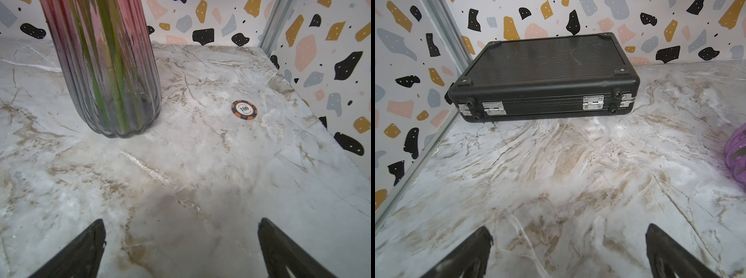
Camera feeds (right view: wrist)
<question>gripper pushed 50 centimetres where it points... still short of the black case located at [540, 77]?
[a] No [b] Yes</question>
<answer>[a]</answer>
<question>How far left or right of the fingertips is the black case located at [540, 77]?
[a] 4.4 centimetres right [b] 4.4 centimetres left</question>
<answer>[b]</answer>
<question>which way in the cam pic up or down so the jaws face the black case located at [540, 77]
[a] up [b] down</question>
<answer>[a]</answer>
